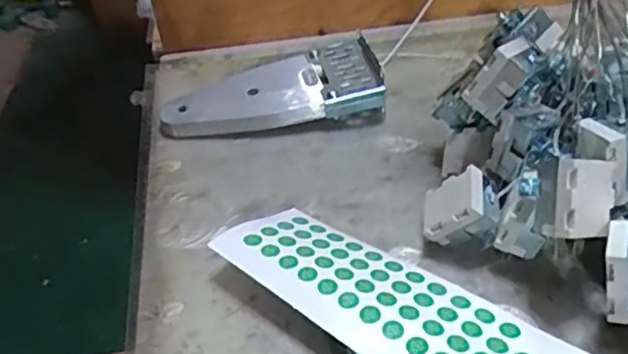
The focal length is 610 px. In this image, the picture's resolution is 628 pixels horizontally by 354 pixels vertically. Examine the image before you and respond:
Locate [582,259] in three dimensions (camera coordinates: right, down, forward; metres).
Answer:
(0.146, 0.045, 0.332)

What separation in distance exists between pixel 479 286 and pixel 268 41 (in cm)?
31.4

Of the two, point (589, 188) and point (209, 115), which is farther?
point (209, 115)

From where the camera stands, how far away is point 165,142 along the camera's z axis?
0.42 metres

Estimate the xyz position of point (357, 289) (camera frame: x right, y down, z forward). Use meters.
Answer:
(0.021, 0.055, 0.299)

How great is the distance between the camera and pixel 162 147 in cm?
42.2

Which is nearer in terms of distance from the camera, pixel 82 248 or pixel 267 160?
pixel 267 160

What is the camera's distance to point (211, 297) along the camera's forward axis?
0.33 metres

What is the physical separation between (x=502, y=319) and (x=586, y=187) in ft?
0.24

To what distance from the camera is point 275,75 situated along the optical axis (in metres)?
0.46

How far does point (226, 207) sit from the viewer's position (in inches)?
14.94

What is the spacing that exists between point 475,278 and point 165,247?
0.17 meters

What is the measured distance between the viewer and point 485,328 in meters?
0.28

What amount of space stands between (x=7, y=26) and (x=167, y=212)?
2.08 meters

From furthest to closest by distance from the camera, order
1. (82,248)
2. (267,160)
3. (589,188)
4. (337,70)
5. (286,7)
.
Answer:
(82,248)
(286,7)
(337,70)
(267,160)
(589,188)

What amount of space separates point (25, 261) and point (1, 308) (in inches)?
4.74

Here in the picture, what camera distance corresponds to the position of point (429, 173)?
391 mm

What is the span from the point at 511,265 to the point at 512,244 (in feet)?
0.06

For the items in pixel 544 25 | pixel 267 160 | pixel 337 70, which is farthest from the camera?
pixel 337 70

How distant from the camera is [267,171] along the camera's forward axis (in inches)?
15.80

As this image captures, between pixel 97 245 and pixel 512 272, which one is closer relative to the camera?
pixel 512 272

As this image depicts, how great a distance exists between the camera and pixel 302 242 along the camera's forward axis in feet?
1.08

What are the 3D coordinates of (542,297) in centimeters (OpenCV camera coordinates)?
(11.9, 6.2, 31.6)
